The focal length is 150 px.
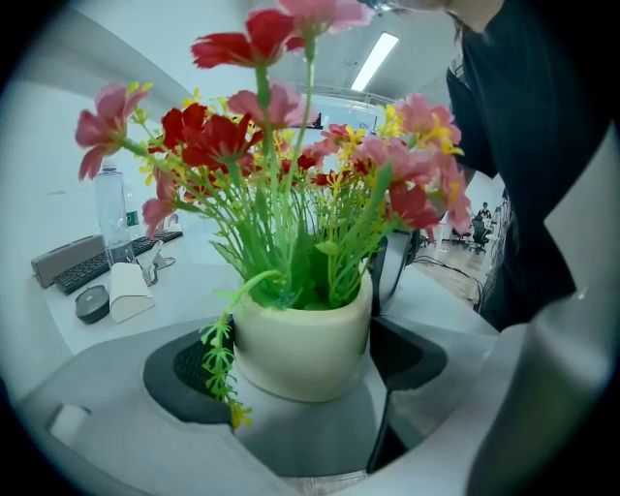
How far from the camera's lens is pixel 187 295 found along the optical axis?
175 millimetres

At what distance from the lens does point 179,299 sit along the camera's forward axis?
16.3 centimetres

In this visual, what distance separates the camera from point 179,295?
0.562 ft

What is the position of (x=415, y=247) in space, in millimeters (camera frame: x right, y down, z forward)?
(132, 3, 155)

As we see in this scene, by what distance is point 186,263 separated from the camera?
0.888 ft

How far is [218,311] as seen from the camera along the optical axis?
0.509 feet

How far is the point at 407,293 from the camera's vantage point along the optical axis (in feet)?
0.67

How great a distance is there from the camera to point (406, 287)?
22.1 centimetres

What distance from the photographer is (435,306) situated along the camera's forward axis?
0.17 metres

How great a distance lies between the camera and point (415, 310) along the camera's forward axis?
0.16m
